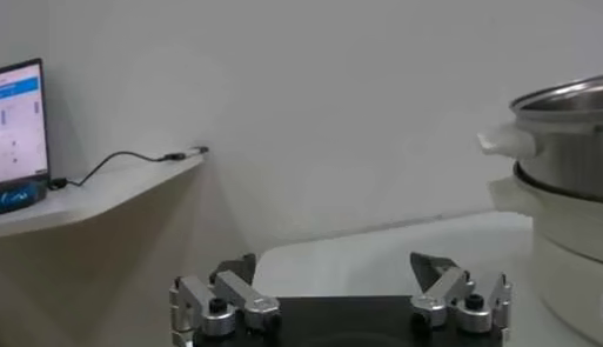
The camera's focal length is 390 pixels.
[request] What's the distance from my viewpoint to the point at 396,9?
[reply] 65.4 centimetres.
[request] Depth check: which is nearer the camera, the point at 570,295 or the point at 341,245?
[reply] The point at 570,295.
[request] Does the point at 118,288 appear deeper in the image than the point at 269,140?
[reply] Yes.
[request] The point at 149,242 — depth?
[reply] 82.6 centimetres.
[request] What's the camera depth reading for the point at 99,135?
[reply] 79.6 centimetres.
